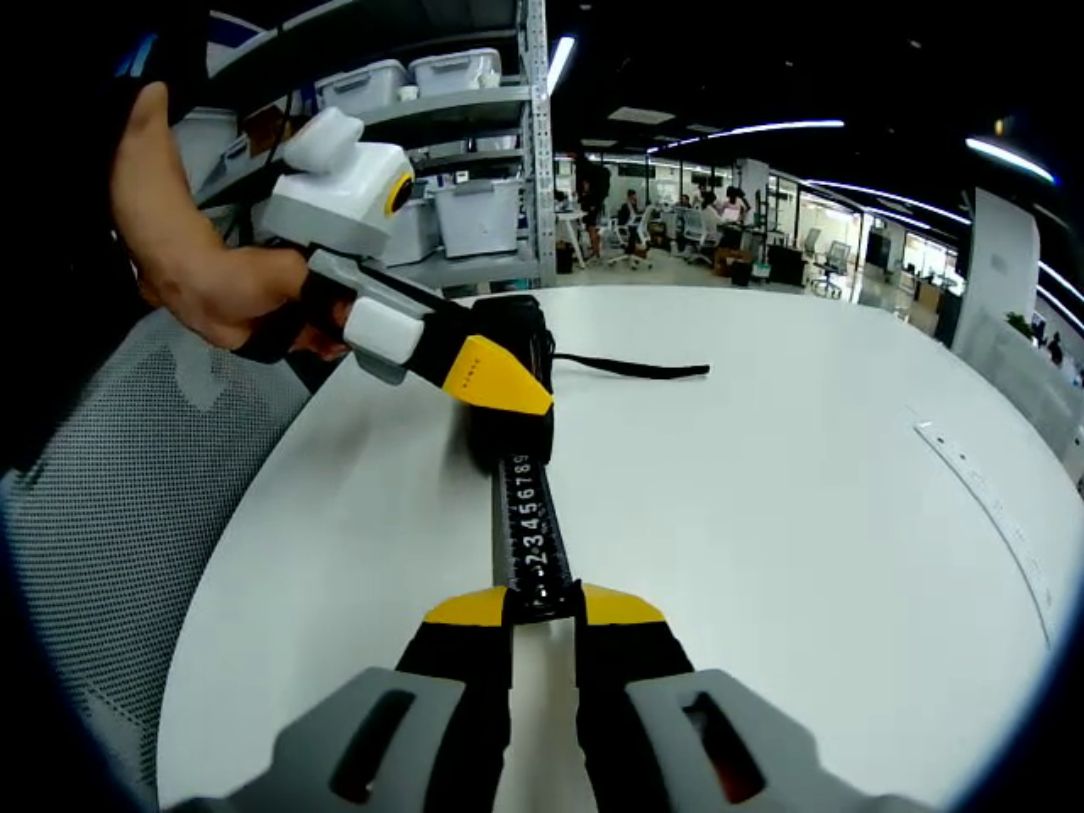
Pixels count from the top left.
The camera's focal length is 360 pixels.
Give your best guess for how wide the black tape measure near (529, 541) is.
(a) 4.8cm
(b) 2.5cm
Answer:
(b)
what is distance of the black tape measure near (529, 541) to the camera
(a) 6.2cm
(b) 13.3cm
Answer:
(b)
